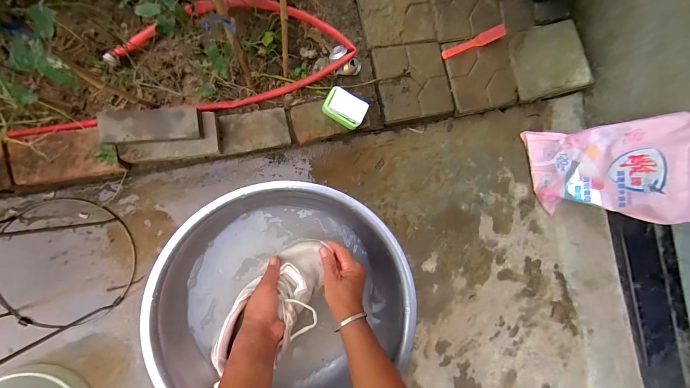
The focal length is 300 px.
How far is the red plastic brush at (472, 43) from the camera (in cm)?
99.3
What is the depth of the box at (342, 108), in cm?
86.2
